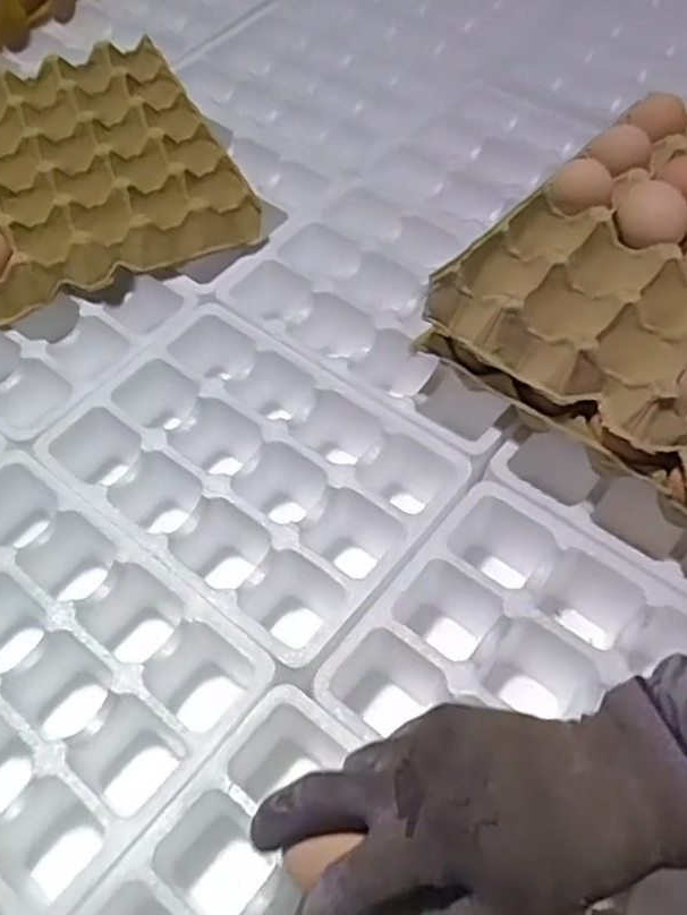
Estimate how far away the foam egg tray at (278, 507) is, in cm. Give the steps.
Endpoints: (127, 363), (384, 577)
True size ≈ 23.6 cm
Size in pixels = √((384 - 127)² + (577 - 363)²) = 334 px
Focal length ≈ 780 px
Depth = focal length · true size / size in pixels = 780 · 23.6 / 334 = 55.1 cm
